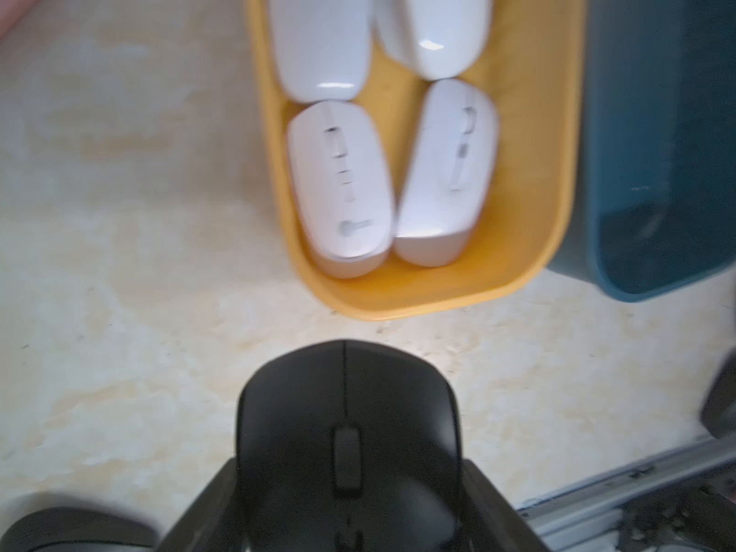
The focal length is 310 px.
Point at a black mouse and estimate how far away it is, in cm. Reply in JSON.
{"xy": [349, 441], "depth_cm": 7.3}
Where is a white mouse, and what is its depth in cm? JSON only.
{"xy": [343, 190], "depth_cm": 17.6}
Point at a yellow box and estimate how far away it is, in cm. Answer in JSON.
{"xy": [527, 67], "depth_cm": 17.6}
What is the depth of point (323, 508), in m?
0.07
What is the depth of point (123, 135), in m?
0.17
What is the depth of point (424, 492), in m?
0.07
